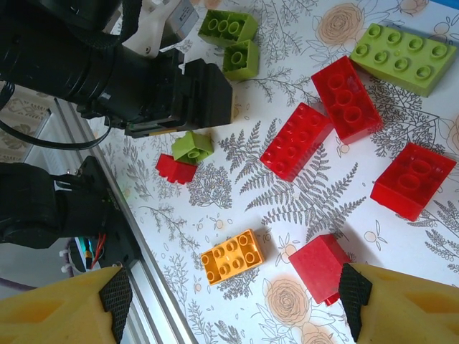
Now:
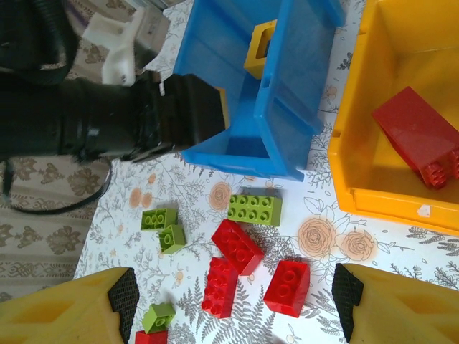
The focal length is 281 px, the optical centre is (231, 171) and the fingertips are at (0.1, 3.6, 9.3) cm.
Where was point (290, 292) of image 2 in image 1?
[418, 188]
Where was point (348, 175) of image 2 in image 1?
out of view
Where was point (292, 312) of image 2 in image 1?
[410, 211]
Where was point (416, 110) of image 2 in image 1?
out of view
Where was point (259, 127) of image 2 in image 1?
out of view
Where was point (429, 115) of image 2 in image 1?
out of view
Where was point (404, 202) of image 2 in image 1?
out of view
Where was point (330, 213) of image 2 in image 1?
out of view
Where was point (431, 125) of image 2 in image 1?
out of view
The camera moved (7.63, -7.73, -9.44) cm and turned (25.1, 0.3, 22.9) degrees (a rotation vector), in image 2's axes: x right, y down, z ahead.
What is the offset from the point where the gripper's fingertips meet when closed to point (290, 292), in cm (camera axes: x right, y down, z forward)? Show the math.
Match in image 1: (418, 188)
Lens distortion: small
Without the rotation = (418, 188) rotated by (-25.1, -0.3, -22.9) degrees = (445, 235)
Disparity in x = 445 - 290 = 155 px
Pixels from centre = 445 - 231 = 214 px
Depth = (focal length · move right - pixels from centre · move ahead) / disparity = (281 · 7.63 - 214 · (-9.44)) / 155 = (2144.03 - (-2020.16)) / 155 = 4164.19 / 155 = 26.9 cm
Right of the camera = (x - centre x) · depth / focal length = (290 - 231) · 26.9 / 281 = 5.6 cm
Down from the camera = (y - centre y) · depth / focal length = (292 - 171) · 26.9 / 281 = 11.6 cm
Offset = (right, down, depth) - fingertips = (5.6, 11.6, 26.9) - (0.1, 3.6, 9.3) = (5.5, 8.0, 17.6) cm
If I closed now, would that point be between the fingertips? no
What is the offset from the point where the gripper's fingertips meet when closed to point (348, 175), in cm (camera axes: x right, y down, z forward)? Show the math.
Match in image 1: out of view, so can't triangulate
Depth by eye ≈ 23.3 cm
Right of the camera = (x - centre x) · depth / focal length = (348 - 231) · 23.3 / 281 = 9.7 cm
Down from the camera = (y - centre y) · depth / focal length = (175 - 171) · 23.3 / 281 = 0.3 cm
Offset = (right, down, depth) - fingertips = (9.7, 0.3, 23.3) - (0.1, 3.6, 9.3) = (9.6, -3.3, 14.0) cm
If I closed now, would that point be between the fingertips? no
